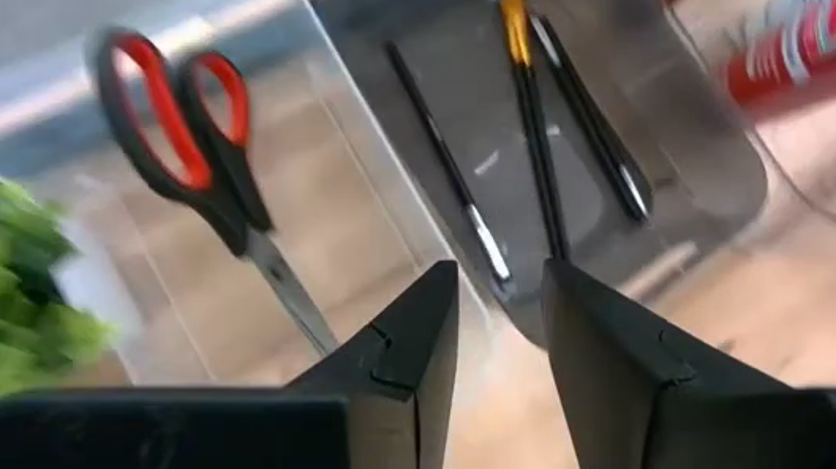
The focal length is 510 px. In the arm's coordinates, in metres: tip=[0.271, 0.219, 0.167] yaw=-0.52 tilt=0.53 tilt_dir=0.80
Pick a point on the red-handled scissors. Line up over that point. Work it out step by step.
Red-handled scissors: at (215, 187)
Going straight down, the gripper lands at: (432, 275)
Error right in the image ≈ -0.096 m
Error up in the image ≈ 0.037 m
Image right, in the arm's axes = (cos(yaw), sin(yaw)) = (cos(-0.52), sin(-0.52)) = (0.868, -0.497)
Image up, in the arm's axes = (-sin(yaw), cos(yaw)) = (0.497, 0.868)
Move = error right * image right + error up * image up = -0.096 * (0.868, -0.497) + 0.037 * (0.497, 0.868) = (-0.065, 0.080) m
Goal = tip + move = (0.271, 0.219) + (-0.065, 0.080) = (0.206, 0.299) m
Distance to move = sqrt((-0.065)^2 + 0.080^2) = 0.103 m
Already lined up (within 0.02 m)? 0.103 >= 0.02, so no
